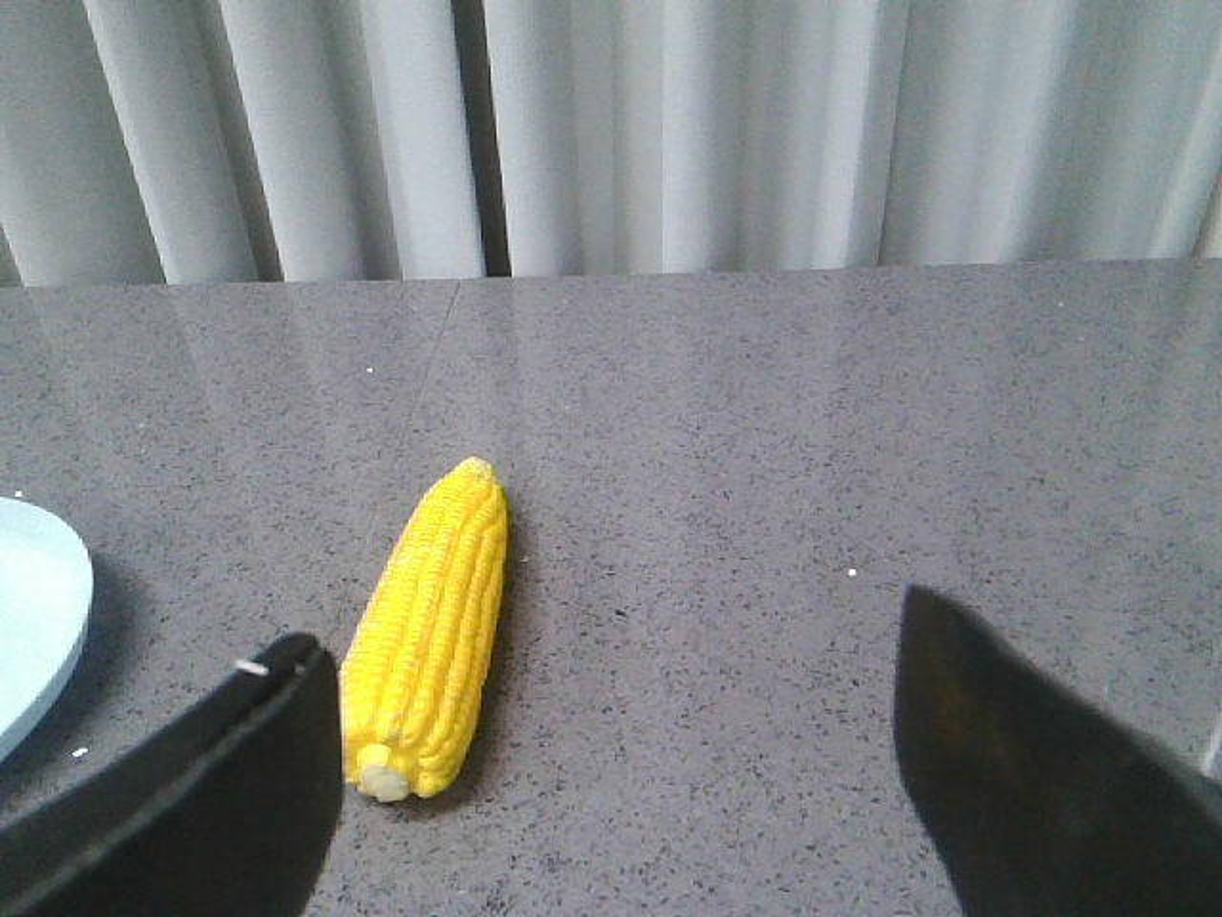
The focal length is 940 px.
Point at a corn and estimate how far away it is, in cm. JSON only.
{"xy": [413, 673], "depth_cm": 32.0}
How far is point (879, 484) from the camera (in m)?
0.479
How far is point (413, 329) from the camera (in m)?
0.644
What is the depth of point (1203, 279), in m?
0.669
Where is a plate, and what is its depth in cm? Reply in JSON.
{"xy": [44, 558], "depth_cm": 42.9}
